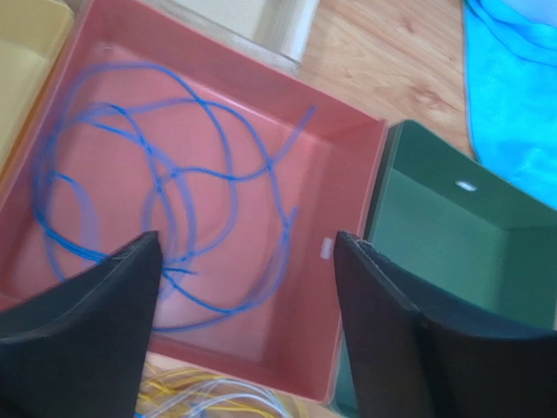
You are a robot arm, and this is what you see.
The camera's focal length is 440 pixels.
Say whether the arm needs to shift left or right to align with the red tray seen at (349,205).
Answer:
right
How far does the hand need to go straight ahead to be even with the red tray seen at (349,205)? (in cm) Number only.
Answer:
9.7
